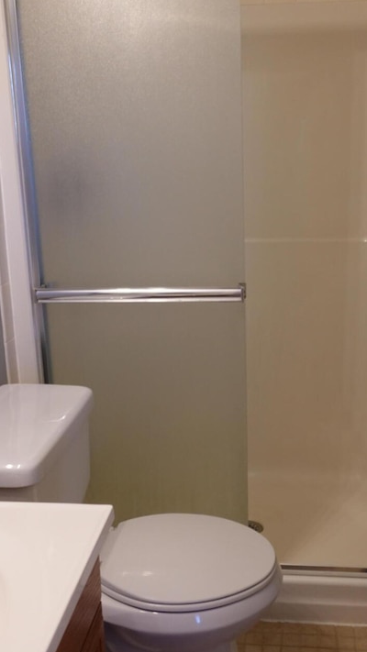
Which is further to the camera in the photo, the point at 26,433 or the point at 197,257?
the point at 197,257

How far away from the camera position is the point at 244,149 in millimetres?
2528

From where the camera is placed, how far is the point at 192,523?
5.63ft

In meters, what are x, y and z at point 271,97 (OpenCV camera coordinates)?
(0.31, -0.80, 2.46)

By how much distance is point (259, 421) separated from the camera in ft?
8.82

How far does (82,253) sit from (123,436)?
510mm

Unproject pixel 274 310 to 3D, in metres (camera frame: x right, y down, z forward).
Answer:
(0.34, -0.06, 2.60)

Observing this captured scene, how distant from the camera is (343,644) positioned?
6.40 ft

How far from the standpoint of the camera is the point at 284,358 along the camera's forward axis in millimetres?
2638

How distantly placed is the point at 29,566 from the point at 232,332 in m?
1.02

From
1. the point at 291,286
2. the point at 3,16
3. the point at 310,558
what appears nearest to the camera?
the point at 3,16

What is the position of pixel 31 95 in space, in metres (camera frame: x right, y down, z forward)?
(-0.37, -0.57, 1.77)

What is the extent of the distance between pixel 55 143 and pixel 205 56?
0.43 metres

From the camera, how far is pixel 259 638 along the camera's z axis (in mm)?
1996

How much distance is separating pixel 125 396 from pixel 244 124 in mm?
1142

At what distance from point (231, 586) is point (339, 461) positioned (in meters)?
1.26

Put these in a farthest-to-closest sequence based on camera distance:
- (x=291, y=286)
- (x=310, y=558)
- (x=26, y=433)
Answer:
(x=291, y=286) → (x=310, y=558) → (x=26, y=433)

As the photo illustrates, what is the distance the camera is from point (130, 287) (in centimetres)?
185

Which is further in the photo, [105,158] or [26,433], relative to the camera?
[105,158]

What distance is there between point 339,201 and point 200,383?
0.99 m

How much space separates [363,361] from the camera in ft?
8.42

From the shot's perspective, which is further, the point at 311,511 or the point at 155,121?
the point at 311,511

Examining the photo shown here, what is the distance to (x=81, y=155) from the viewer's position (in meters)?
1.80
